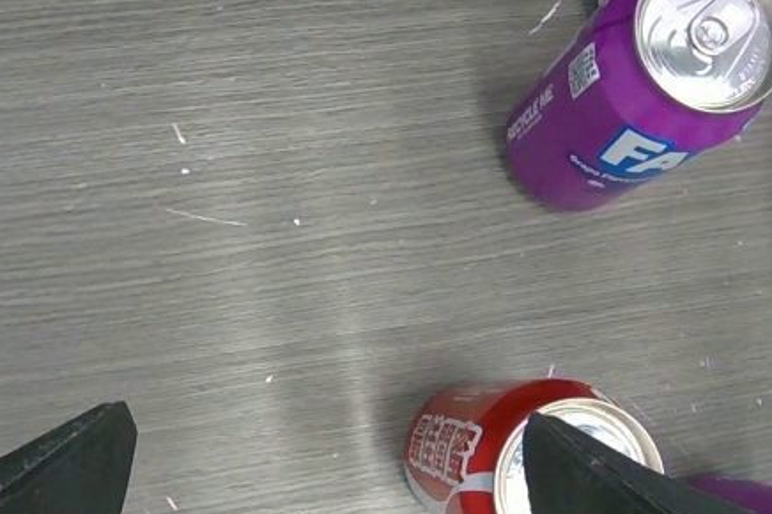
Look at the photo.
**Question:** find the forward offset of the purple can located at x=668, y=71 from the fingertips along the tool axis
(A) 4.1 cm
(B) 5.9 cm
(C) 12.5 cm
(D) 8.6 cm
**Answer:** (C) 12.5 cm

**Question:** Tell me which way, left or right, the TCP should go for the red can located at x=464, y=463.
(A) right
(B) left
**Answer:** (A) right

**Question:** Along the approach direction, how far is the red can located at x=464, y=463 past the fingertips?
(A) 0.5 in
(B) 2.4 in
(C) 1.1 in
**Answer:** (C) 1.1 in

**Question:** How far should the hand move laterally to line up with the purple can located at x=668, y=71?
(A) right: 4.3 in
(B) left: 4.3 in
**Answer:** (A) right: 4.3 in

